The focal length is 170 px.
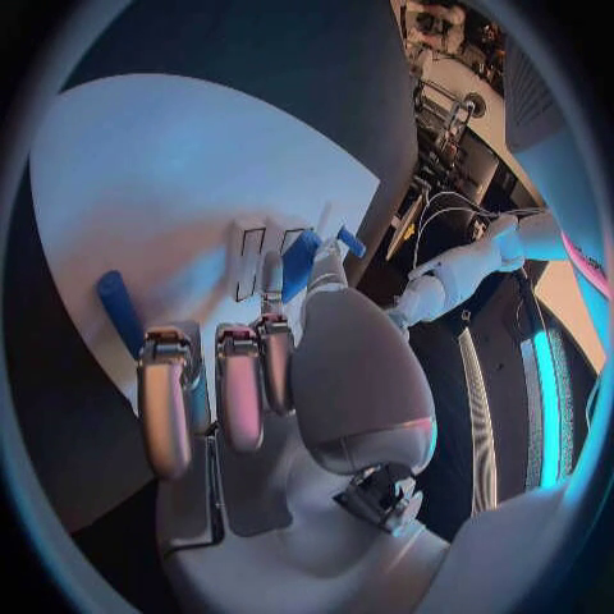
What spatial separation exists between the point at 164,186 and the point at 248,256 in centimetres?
7.1

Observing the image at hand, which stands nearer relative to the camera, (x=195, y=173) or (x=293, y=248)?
(x=195, y=173)

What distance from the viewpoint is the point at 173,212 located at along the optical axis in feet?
0.236

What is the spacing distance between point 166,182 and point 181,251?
36mm

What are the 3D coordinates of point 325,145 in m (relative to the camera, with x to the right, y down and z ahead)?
(0.020, -0.117, 0.130)

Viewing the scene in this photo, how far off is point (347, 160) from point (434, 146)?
1.856 ft

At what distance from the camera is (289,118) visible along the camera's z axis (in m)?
0.091

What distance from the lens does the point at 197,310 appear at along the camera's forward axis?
0.124 metres

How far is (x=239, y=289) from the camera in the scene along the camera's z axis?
0.449 ft

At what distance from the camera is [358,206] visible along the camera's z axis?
0.264m

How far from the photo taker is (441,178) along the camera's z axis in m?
0.425

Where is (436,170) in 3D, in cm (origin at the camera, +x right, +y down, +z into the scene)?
(46.5, -37.8, 42.2)

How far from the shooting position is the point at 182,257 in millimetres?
91

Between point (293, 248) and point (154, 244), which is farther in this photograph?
point (293, 248)

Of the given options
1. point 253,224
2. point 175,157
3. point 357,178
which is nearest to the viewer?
point 175,157

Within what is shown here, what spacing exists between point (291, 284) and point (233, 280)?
5.2 centimetres

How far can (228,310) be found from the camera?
0.157m
